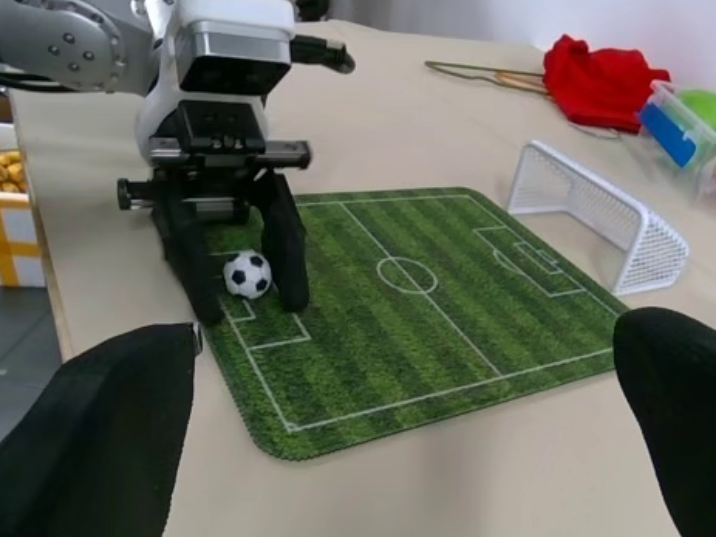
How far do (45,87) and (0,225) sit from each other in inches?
48.54

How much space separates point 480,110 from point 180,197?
1.544 feet

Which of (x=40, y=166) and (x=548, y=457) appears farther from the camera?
(x=40, y=166)

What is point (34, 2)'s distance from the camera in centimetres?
32.7

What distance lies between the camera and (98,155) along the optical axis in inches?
16.33

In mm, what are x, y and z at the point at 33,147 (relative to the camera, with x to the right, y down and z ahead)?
(-211, -78, 409)

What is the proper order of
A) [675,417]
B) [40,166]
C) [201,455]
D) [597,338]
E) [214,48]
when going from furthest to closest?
[40,166]
[597,338]
[214,48]
[201,455]
[675,417]

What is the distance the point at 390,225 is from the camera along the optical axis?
40.3 cm

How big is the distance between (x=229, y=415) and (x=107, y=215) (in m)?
0.169

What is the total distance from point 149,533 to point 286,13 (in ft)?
0.809

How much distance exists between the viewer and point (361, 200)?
42.9 centimetres

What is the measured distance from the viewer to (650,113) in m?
0.660

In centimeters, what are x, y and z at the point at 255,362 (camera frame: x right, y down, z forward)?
(-4.4, 4.1, 26.5)

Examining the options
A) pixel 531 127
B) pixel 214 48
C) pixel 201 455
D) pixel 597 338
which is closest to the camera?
pixel 201 455

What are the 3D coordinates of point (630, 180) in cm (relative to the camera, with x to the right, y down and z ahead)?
(26.6, -8.6, 58.9)

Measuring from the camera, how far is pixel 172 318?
0.285 m

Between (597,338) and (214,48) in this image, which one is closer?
(214,48)

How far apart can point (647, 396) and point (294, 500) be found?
5.92 inches

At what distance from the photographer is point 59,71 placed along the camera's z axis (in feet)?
1.134

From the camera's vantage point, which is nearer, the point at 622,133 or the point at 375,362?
the point at 375,362

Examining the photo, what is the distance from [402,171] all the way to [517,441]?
0.284 meters

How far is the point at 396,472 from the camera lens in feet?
0.749

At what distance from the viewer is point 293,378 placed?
261mm
